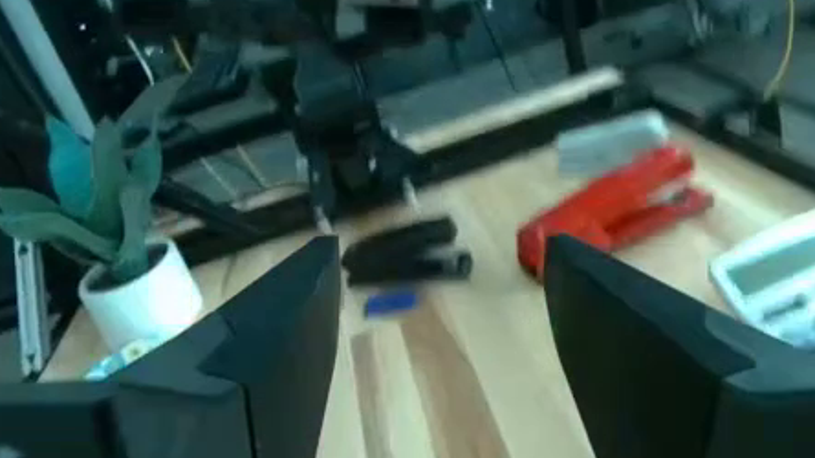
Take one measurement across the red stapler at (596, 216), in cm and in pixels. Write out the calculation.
Physical size ≈ 16.1 cm
Edges: (519, 252), (689, 174)
Size in the image = √((689 - 519)² + (252 - 174)²) = 187 px
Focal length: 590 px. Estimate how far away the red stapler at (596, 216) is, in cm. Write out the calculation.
Depth = focal length × physical size / size in the image = 590 × 16.1 / 187 = 50.8 cm
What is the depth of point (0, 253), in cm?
265.7
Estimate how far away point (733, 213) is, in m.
0.50
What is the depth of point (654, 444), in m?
0.07
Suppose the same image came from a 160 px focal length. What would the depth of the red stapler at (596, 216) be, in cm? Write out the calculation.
Depth = focal length × physical size / size in the image = 160 × 16.1 / 187 = 13.8 cm
